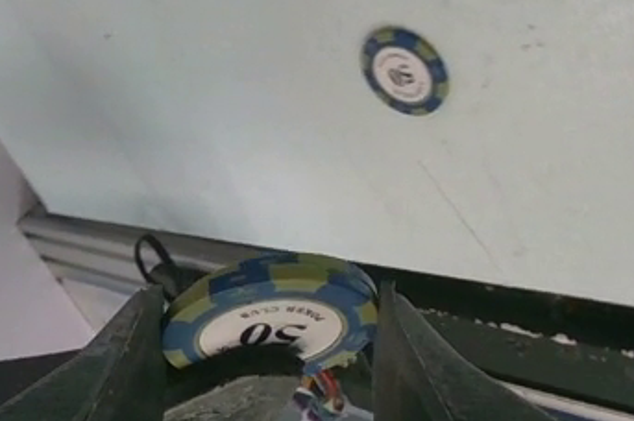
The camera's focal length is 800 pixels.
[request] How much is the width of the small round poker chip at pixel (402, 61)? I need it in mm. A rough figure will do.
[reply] 41
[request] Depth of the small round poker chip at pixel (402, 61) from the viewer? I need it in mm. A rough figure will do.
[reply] 323
